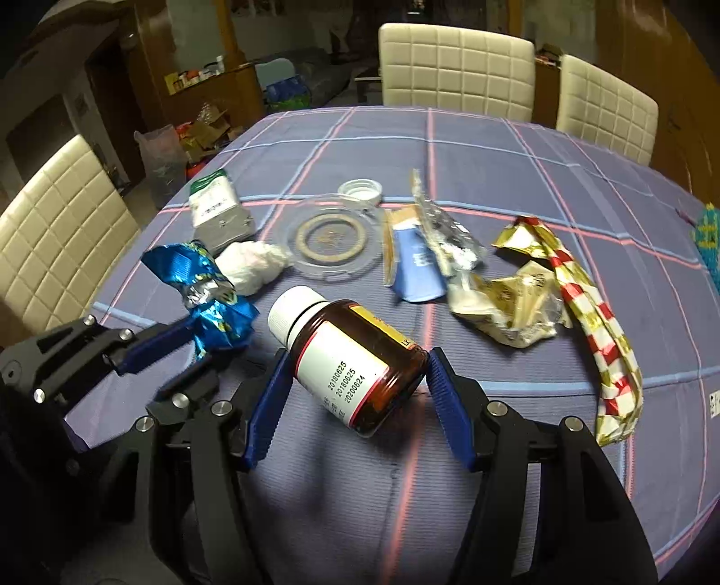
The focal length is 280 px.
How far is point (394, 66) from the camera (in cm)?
51.2
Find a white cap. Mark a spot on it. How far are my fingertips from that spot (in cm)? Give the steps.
Where the fingertips would meet: at (361, 365), depth ≈ 12.9 cm
White cap: at (296, 299), depth ≈ 12.3 cm
Ahead = object depth - fingertip depth = 12.3 - 12.9 = -0.6 cm
Right of the fingertips ≈ -2.9 cm
Down from the fingertips ≈ -3.2 cm
Straight-line distance = sqrt(ahead^2 + right^2 + down^2) = sqrt((-0.6)^2 + (-2.9)^2 + (-3.2)^2) = 4.4 cm
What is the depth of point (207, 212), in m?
0.213
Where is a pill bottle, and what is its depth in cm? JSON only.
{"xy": [353, 362], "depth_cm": 9.5}
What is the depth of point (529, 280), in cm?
15.1
